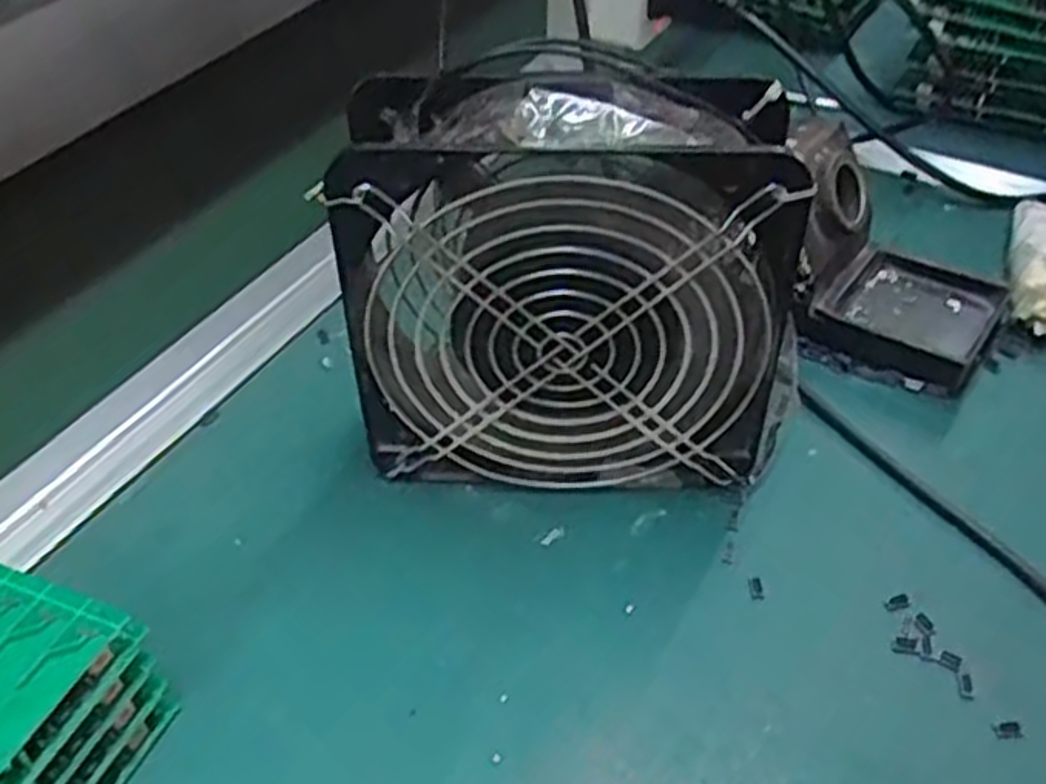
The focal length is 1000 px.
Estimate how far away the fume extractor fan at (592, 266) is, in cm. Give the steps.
Opposite edges: (307, 200), (811, 200)
True size ≈ 18.3 cm
Apparent size = 811 − 307 = 504 px
Distance = focal length × true size / apparent size = 1000 × 18.3 / 504 = 36.3 cm
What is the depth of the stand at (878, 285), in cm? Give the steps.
Opposite edges: (791, 142), (990, 344)
True size ≈ 12.5 cm
Apparent size = √((990 − 791)² + (344 − 142)²) = 284 px
Distance = focal length × true size / apparent size = 1000 × 12.5 / 284 = 44.0 cm
